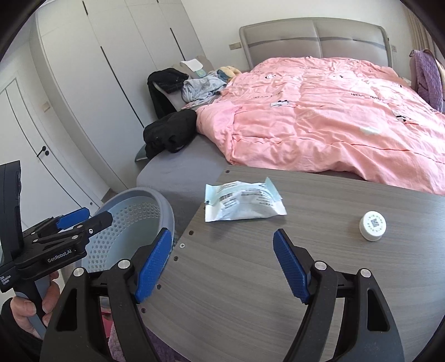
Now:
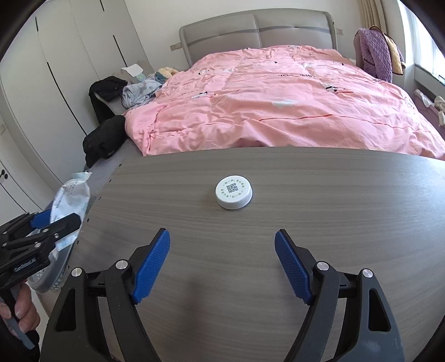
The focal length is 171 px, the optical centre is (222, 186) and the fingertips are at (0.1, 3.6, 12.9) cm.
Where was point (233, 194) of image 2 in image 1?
[376, 229]
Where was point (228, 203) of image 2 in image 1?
[372, 236]
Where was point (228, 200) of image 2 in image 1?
[373, 233]
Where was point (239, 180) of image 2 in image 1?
[378, 216]
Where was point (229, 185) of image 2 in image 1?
[372, 220]
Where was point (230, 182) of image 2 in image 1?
[373, 217]
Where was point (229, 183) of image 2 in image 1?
[372, 218]
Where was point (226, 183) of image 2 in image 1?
[370, 218]
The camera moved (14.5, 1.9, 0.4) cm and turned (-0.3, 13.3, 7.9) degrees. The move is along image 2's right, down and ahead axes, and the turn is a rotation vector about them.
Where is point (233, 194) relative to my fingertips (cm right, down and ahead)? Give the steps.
Match in image 1: (376, 229)
Lens distortion: too large to triangulate
Depth ≈ 17.7 cm
Right of the camera = (x - centre x) × depth / focal length = (233 - 222) × 17.7 / 171 = 1.1 cm
Down from the camera = (y - centre y) × depth / focal length = (194 - 186) × 17.7 / 171 = 0.8 cm
Offset = (right, down, depth) - fingertips = (1.1, 0.8, 17.7) - (0.1, 3.6, 12.9) = (1.0, -2.8, 4.8) cm
Between the fingers? no
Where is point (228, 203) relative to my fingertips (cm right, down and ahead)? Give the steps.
Match in image 1: (372, 236)
Lens distortion: too large to triangulate
Depth ≈ 17.4 cm
Right of the camera = (x - centre x) × depth / focal length = (228 - 222) × 17.4 / 171 = 0.6 cm
Down from the camera = (y - centre y) × depth / focal length = (203 - 186) × 17.4 / 171 = 1.7 cm
Offset = (right, down, depth) - fingertips = (0.6, 1.7, 17.4) - (0.1, 3.6, 12.9) = (0.5, -1.9, 4.5) cm
Between the fingers? no
